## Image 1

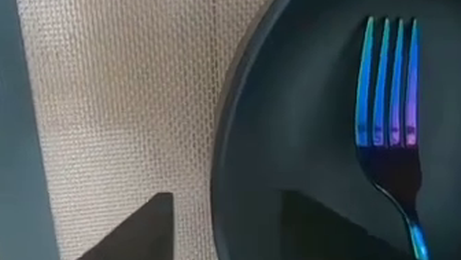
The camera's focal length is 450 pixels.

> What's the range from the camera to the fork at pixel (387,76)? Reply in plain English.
Around 154 millimeters.
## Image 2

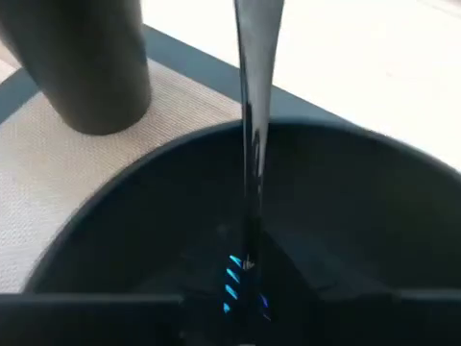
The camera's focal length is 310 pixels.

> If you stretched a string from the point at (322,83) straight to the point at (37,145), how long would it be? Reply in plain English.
roughly 189 millimeters
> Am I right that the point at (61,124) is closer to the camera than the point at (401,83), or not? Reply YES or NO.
YES
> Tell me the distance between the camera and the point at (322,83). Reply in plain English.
219 millimeters from the camera.
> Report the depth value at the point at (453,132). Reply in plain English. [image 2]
209 millimeters.
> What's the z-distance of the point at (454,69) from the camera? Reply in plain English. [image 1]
About 163 millimeters from the camera.
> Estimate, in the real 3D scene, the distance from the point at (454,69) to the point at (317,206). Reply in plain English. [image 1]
They're about 96 millimeters apart.
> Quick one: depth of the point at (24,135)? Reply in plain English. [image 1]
I'd estimate 166 millimeters.
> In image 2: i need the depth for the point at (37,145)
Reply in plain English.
I'd say 179 millimeters.
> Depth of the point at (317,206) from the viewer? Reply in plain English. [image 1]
It's 97 millimeters away.
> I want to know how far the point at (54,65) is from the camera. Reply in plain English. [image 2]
I'd estimate 128 millimeters.
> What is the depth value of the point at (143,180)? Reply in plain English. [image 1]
It's roughly 182 millimeters from the lens.
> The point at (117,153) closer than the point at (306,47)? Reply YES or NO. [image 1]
NO
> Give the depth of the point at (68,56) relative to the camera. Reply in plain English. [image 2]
Looks like 124 millimeters.
